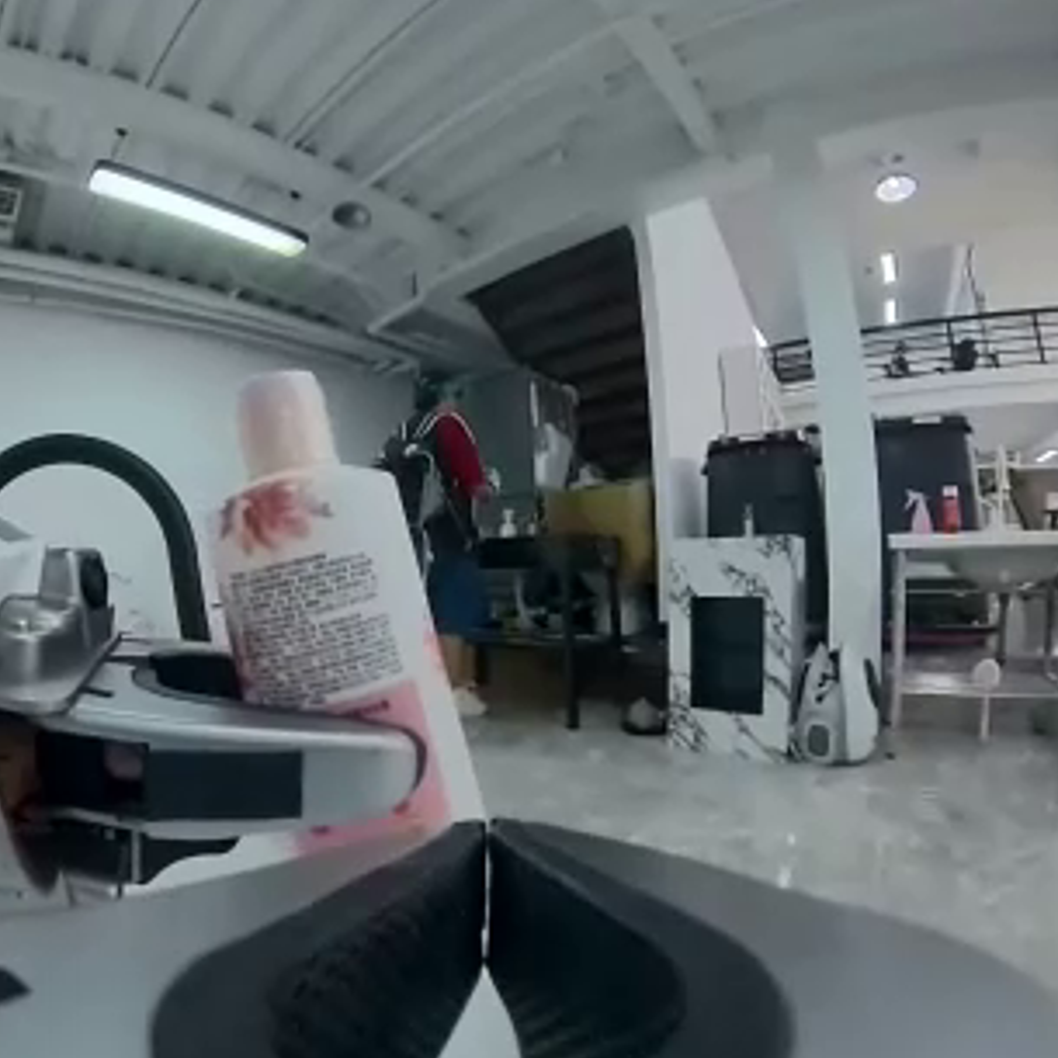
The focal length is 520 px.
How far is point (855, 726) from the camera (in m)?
1.610
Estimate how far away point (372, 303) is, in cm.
393.1
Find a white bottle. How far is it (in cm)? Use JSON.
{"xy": [320, 584], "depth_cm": 15.2}
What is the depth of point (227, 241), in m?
2.987
